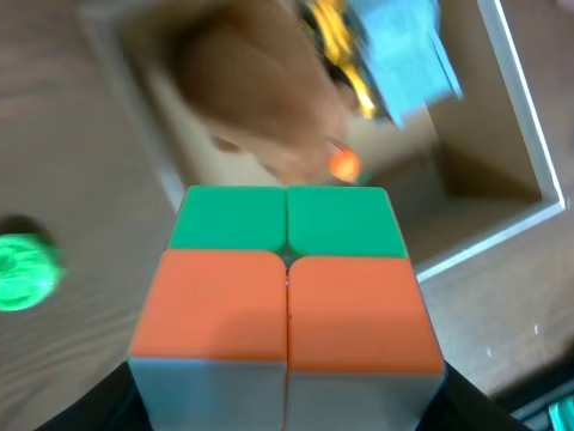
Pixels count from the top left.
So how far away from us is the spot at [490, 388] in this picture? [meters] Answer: 0.344 m.
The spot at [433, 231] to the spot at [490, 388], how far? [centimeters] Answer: 18.3 cm.
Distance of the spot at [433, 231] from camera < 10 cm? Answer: Nope.
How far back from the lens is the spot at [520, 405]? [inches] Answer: 13.2 in.
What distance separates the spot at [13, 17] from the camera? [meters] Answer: 0.254 m.
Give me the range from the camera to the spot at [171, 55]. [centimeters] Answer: 27.2 cm.
